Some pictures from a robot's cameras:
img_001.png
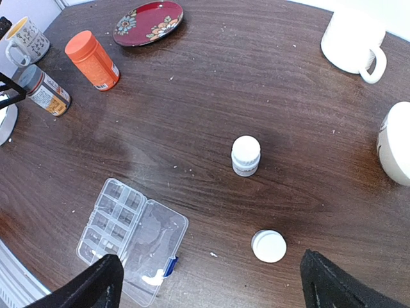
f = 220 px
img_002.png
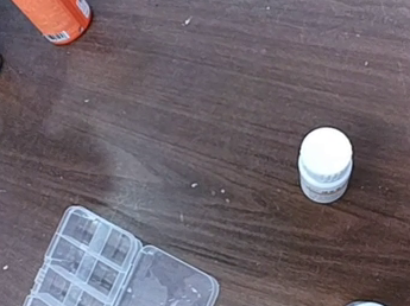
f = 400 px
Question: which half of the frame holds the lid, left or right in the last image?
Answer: left

